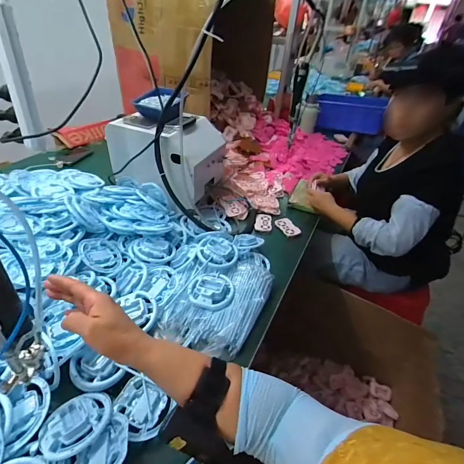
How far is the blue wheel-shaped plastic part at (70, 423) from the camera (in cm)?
45.1
